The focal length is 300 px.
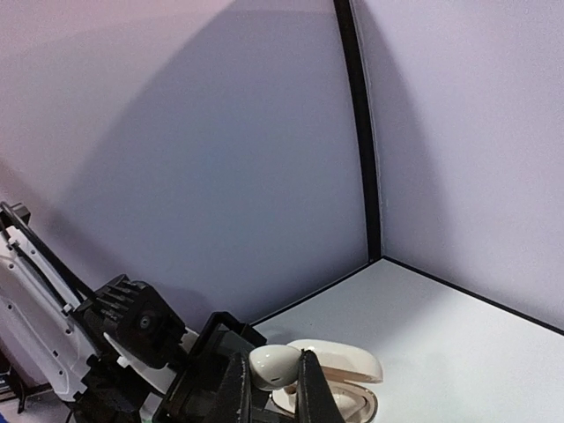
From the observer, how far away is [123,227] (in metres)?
0.532

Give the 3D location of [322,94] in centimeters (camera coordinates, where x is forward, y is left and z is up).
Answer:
(67.9, -11.6, 28.1)

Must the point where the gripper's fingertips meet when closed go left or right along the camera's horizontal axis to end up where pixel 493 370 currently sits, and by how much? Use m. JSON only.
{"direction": "right", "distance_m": 0.375}

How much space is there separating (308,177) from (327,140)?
10.3cm

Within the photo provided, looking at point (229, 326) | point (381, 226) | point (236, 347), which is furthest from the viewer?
point (381, 226)

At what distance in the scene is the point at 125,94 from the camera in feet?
1.573

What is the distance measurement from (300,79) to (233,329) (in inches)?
22.99

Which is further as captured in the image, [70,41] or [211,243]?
[211,243]

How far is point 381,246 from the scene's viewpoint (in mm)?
859

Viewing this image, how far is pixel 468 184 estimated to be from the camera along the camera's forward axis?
0.542 meters

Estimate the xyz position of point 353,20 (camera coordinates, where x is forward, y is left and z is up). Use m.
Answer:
(0.650, -0.204, 0.491)

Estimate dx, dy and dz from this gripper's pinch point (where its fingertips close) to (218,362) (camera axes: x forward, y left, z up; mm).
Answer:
(87, 37, -48)

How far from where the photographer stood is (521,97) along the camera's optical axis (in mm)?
375

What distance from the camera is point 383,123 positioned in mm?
705

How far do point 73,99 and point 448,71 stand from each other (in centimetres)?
71.6

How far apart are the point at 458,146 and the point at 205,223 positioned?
55.1 centimetres

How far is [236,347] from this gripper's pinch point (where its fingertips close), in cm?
10.0

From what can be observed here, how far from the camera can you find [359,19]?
24.95 inches

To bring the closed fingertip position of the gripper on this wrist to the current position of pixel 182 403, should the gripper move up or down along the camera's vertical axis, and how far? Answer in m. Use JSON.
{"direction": "down", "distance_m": 0.067}

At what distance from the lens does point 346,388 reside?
119 millimetres

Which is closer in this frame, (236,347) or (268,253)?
(236,347)

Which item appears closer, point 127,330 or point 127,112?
point 127,330

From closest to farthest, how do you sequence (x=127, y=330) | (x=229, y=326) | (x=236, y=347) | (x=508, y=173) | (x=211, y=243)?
(x=127, y=330)
(x=236, y=347)
(x=229, y=326)
(x=508, y=173)
(x=211, y=243)

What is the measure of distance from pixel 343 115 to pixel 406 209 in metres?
0.290

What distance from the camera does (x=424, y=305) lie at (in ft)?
1.938

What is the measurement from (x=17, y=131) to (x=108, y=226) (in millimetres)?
257

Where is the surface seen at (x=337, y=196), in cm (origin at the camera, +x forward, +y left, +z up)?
(76.5, -16.4, 4.2)
